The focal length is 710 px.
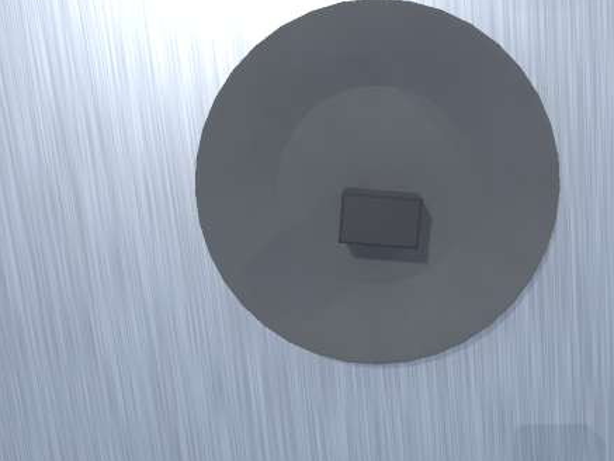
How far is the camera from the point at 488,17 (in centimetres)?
37.4

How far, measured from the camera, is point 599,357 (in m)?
0.393

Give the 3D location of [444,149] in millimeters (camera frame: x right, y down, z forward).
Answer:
(74, -43, 381)

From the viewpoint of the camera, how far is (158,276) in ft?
1.345

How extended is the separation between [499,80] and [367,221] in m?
0.099

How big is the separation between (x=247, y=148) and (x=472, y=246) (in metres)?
0.132

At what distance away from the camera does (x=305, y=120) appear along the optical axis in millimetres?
386

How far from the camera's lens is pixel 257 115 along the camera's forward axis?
1.246 feet

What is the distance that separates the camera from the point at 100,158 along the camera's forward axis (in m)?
0.403

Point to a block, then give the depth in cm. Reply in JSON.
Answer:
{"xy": [380, 218], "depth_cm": 35.5}

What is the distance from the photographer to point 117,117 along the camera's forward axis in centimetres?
39.9

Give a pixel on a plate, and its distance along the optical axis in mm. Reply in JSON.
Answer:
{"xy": [387, 134], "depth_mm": 383}

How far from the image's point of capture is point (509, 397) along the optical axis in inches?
15.81

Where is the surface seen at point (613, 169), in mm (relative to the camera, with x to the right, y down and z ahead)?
(167, -33, 378)
